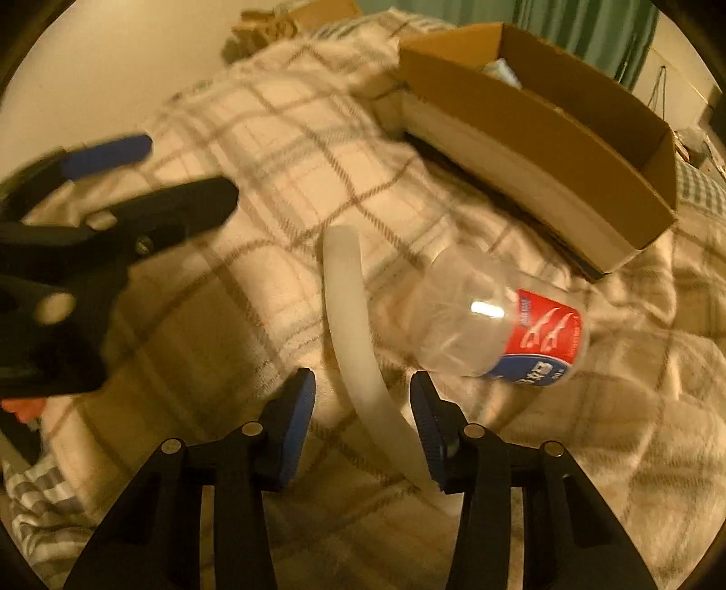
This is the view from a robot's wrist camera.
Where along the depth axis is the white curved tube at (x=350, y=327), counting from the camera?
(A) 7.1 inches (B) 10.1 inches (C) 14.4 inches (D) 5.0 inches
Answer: D
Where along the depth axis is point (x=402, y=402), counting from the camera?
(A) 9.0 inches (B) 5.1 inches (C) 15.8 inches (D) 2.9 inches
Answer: B
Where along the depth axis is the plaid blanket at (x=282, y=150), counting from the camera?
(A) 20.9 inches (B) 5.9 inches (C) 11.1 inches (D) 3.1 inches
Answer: B
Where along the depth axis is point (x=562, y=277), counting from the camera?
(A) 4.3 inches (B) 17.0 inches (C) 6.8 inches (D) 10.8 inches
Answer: C
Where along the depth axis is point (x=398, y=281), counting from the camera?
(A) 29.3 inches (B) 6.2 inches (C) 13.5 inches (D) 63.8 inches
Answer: B
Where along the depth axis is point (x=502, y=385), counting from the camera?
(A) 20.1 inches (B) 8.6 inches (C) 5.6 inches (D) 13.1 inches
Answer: C
